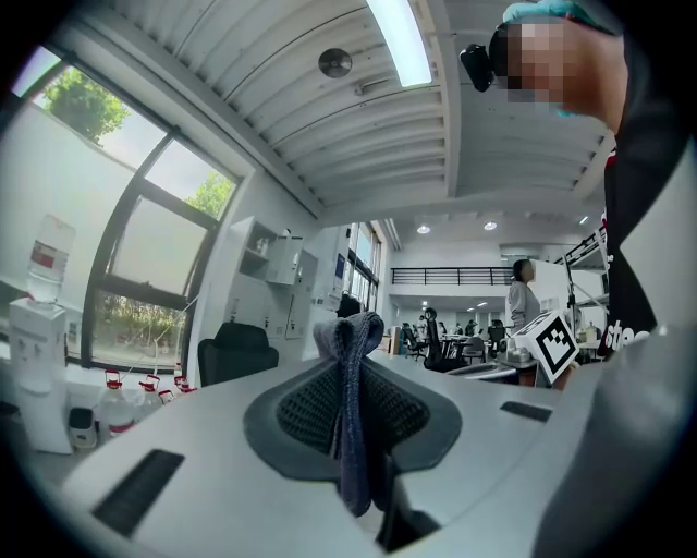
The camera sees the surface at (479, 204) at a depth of 1593 mm.
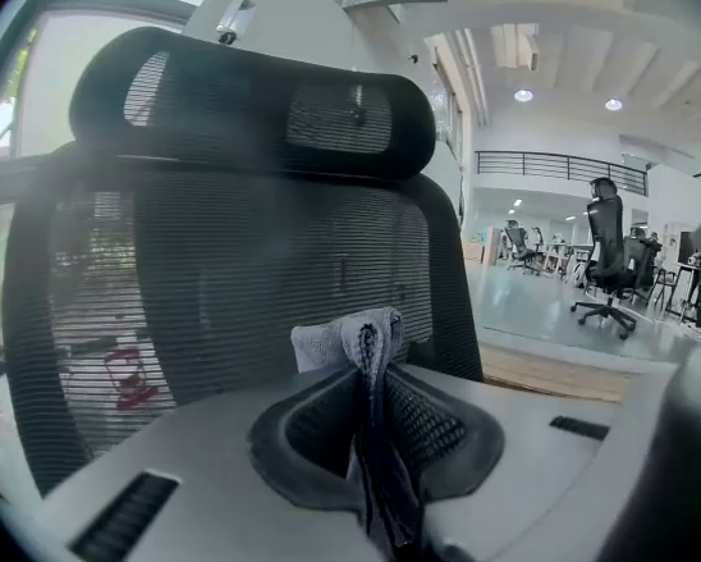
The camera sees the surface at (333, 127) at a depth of 172 mm.
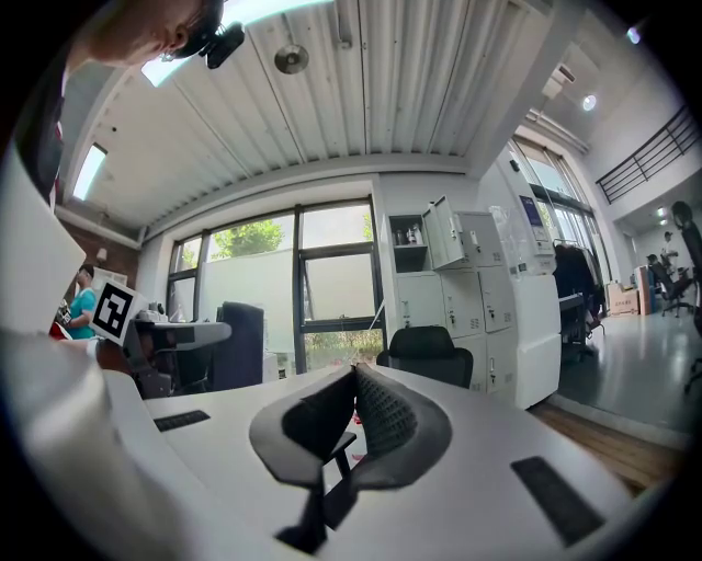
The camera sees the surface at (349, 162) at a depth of 1644 mm.
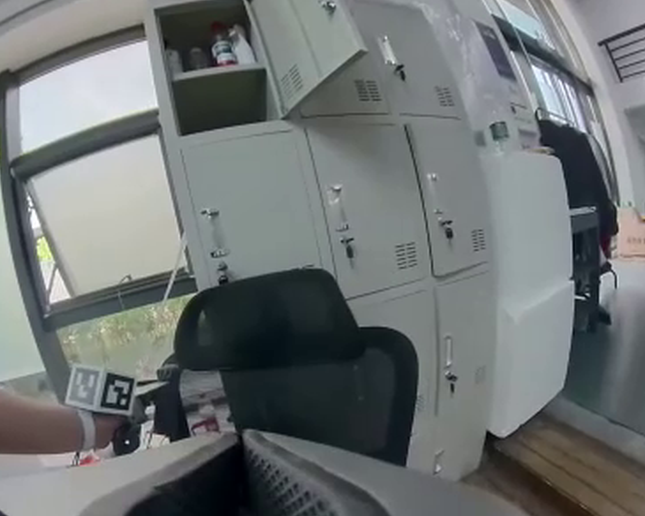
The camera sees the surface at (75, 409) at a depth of 218 mm.
